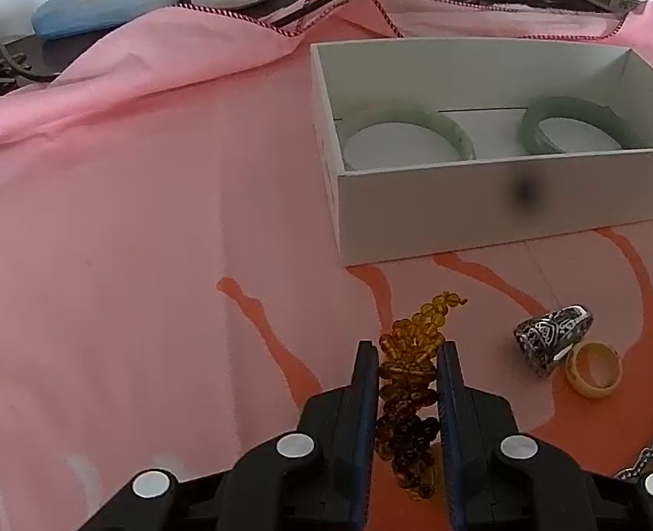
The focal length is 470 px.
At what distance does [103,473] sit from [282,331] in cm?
8.2

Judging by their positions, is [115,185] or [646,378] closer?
[646,378]

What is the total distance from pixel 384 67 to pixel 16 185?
210mm

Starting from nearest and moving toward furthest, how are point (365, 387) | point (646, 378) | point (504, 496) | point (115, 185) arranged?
point (504, 496), point (365, 387), point (646, 378), point (115, 185)

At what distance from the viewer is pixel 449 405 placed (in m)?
0.093

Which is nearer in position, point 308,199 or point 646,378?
point 646,378

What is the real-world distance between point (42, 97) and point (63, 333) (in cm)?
14.9

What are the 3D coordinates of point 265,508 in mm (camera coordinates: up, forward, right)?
(-38, 67, -11)

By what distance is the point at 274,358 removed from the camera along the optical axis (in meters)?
0.158

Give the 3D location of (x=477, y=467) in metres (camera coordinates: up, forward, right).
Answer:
(-0.036, 0.075, 0.025)

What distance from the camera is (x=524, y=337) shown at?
14.4cm

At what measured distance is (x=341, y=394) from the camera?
3.99 inches

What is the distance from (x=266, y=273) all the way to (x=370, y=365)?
0.079 metres

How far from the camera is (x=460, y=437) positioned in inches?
3.22

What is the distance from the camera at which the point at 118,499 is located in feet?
0.225

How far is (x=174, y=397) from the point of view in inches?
5.92

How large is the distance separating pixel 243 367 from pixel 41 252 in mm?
117

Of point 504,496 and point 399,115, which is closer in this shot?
point 504,496

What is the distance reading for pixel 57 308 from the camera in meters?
0.173

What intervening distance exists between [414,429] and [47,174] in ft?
0.742

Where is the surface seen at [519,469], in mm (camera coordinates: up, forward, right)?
(-36, 70, 32)

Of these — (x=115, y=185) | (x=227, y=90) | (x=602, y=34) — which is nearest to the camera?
(x=115, y=185)

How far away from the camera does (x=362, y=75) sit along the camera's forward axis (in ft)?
0.699
